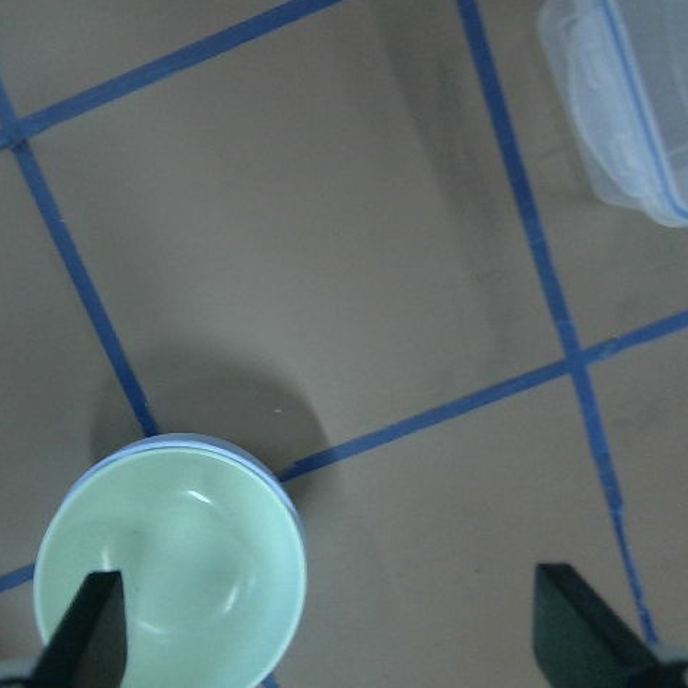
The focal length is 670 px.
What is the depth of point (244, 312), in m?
0.387
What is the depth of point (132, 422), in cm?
40.3
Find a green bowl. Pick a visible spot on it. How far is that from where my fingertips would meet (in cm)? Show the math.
Where the fingertips would meet: pixel (324, 582), depth ≈ 16.0 cm
Green bowl: pixel (173, 581), depth ≈ 40.1 cm
Forward = object depth - fingertip depth = 40.1 - 16.0 = 24.1 cm
Right of the fingertips ≈ -7.3 cm
Down from the fingertips ≈ 8.6 cm
Distance = √(forward² + right² + down²) = √(24.1² + (-7.3)² + 8.6²) = 26.6 cm
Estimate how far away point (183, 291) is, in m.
0.383
